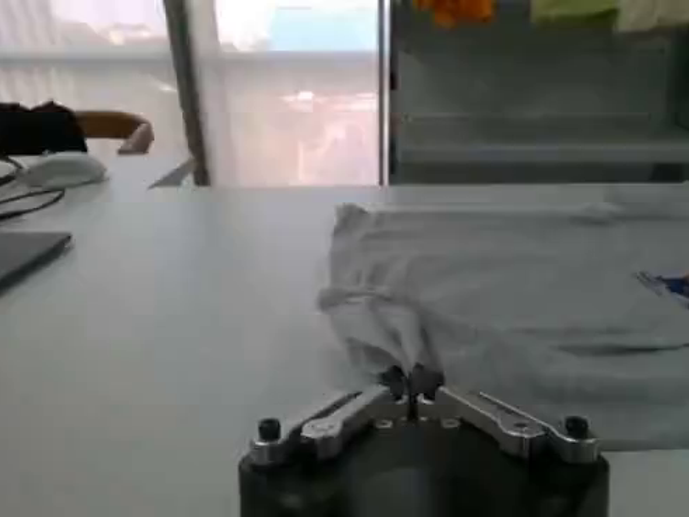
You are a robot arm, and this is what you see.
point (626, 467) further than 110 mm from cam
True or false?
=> true
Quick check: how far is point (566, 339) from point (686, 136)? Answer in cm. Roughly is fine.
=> approximately 130 cm
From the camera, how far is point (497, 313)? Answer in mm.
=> approximately 322 mm
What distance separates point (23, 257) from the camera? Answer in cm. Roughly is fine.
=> approximately 42 cm
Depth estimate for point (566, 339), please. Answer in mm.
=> approximately 285 mm
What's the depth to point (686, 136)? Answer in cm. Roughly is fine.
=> approximately 122 cm
